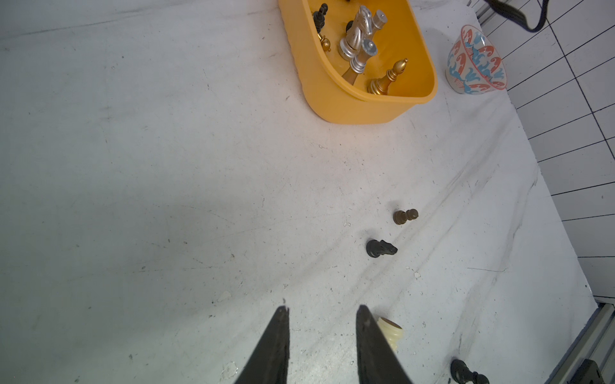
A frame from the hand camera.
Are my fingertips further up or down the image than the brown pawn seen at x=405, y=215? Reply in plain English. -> In the image, the fingertips appear further down.
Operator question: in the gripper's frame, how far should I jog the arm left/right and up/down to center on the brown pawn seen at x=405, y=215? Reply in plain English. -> It's 100 mm right and 46 mm down in the gripper's frame.
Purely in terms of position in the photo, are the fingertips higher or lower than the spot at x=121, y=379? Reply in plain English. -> In the photo, the fingertips appear higher than the spot at x=121, y=379.
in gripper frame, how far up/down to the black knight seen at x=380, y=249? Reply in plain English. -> Move the gripper 57 mm down.
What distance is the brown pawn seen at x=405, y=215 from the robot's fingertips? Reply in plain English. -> Roughly 185 mm.
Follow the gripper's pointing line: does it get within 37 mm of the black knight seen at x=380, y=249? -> no
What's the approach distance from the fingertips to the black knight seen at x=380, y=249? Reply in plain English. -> Close to 107 mm.
